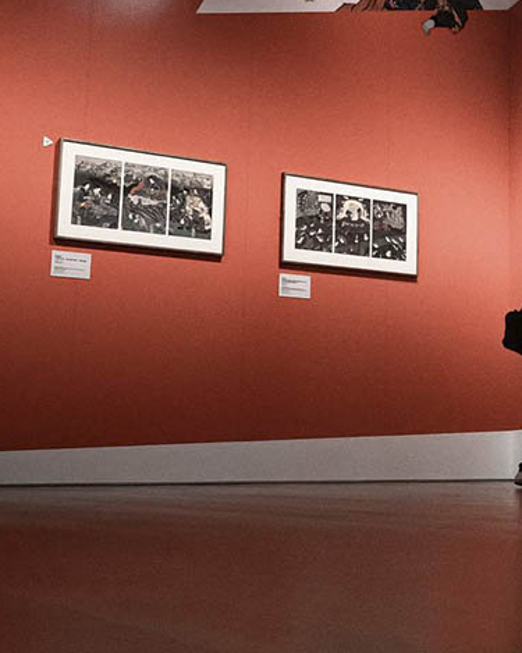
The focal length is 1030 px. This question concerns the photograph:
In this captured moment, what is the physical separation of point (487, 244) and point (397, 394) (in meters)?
1.53

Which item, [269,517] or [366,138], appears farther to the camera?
[366,138]

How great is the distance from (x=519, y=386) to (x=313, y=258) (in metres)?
2.01

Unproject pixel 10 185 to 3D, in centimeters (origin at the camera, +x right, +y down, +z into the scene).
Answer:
(-154, -87, 651)

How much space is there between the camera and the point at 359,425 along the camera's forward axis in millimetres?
7413

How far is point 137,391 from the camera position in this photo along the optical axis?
6.68 meters

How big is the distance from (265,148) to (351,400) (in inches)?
75.3

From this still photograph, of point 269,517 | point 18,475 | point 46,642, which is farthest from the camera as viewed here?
point 18,475

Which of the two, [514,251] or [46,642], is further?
[514,251]

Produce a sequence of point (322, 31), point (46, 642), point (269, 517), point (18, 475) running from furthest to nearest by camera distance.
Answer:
point (322, 31) → point (18, 475) → point (269, 517) → point (46, 642)

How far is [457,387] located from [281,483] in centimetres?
188

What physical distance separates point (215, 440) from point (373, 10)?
11.7 ft

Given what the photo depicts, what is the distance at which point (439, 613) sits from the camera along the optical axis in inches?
38.1

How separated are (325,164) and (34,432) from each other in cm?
287

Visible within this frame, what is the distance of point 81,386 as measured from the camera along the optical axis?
21.4ft

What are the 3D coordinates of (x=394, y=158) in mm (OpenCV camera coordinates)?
(1034, -1302, 7865)

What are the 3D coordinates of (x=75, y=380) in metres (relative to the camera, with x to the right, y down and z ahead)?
(-1.14, 0.33, 6.51)

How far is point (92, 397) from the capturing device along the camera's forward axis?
21.5 feet

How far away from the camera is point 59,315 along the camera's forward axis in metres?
6.53

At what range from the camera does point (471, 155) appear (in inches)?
322

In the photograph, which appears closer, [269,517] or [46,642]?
[46,642]

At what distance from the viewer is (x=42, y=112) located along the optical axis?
6.67m

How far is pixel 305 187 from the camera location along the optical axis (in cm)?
746
